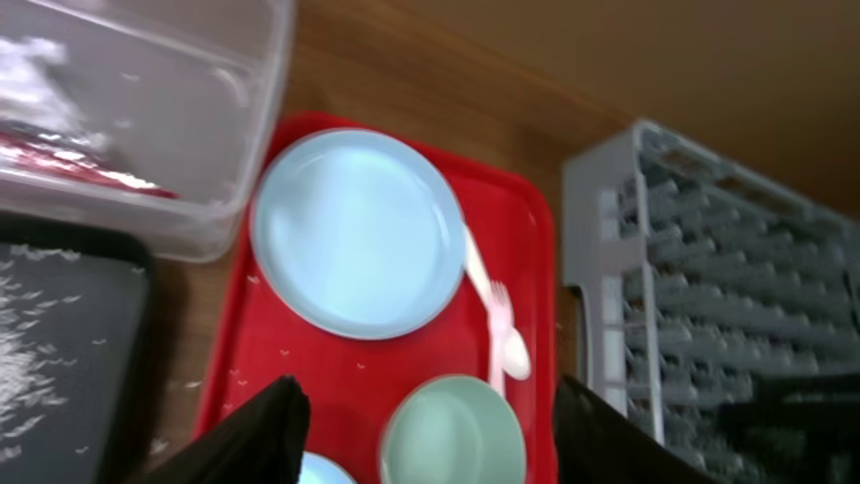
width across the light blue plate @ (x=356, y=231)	18.7cm
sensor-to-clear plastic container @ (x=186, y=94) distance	35.6cm
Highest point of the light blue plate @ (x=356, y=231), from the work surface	1.6cm
